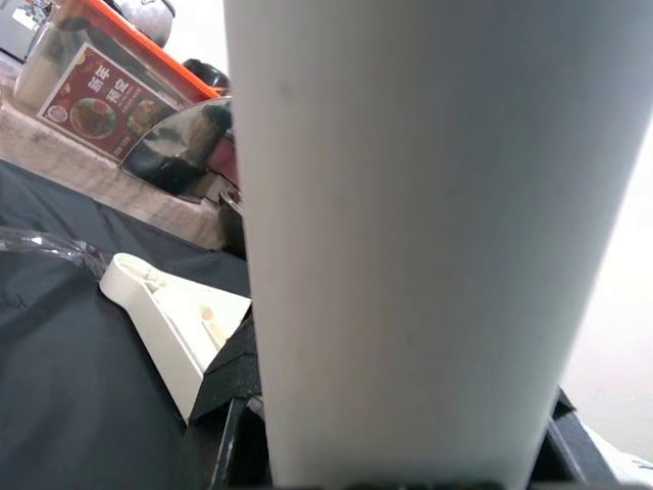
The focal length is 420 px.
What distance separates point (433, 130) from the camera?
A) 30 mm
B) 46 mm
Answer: B
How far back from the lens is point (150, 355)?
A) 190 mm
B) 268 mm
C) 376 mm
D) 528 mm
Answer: C
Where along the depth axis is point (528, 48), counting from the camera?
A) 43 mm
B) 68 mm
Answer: A
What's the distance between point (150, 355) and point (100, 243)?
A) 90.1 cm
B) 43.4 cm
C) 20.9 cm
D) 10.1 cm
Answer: C
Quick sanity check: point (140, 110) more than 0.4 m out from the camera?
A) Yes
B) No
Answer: A
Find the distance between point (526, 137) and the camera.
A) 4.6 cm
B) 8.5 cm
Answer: A
